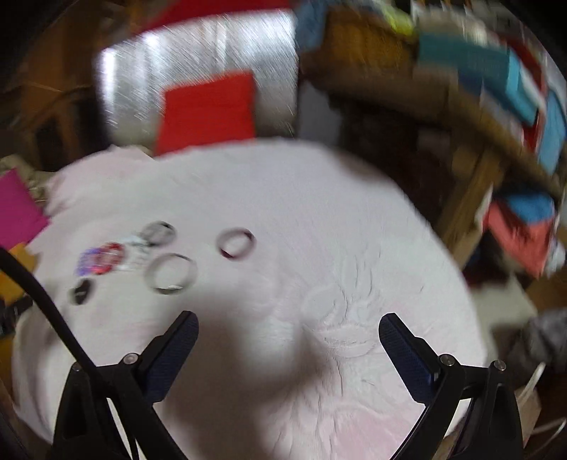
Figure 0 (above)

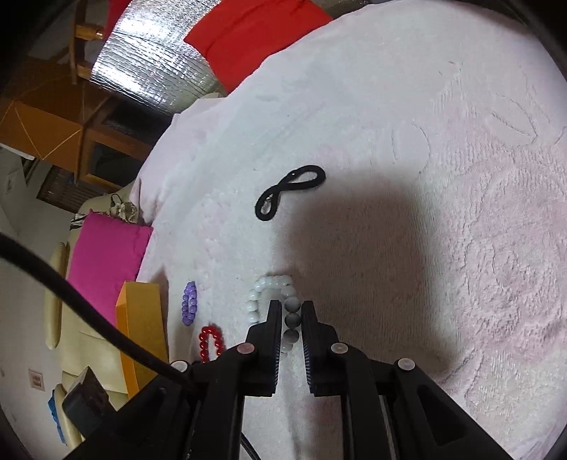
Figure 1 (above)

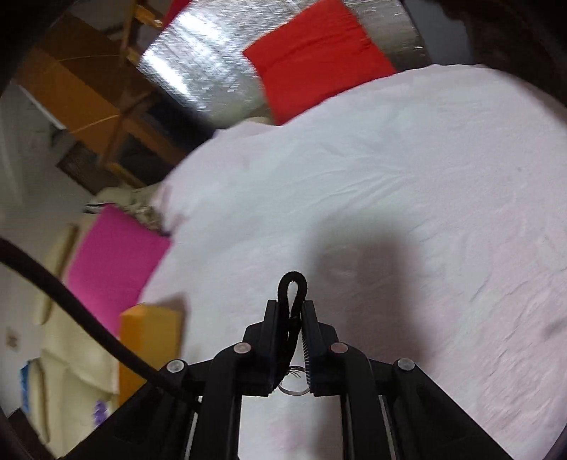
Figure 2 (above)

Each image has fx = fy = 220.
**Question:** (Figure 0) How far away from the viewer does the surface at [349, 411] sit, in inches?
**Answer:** 5.5 inches or so.

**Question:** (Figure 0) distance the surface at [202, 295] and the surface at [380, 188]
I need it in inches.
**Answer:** It's about 15.7 inches.

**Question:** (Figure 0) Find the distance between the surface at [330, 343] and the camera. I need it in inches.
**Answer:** It's 7.3 inches away.

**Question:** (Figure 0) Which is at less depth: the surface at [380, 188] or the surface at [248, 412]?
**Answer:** The surface at [248, 412] sits closer.

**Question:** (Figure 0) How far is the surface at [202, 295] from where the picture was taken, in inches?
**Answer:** About 8.6 inches from the camera.

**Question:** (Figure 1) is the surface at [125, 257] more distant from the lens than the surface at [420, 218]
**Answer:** yes

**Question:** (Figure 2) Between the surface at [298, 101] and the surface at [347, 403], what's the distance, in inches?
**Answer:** About 26.5 inches.

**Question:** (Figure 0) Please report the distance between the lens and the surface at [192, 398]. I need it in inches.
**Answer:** Its depth is about 5.5 inches.

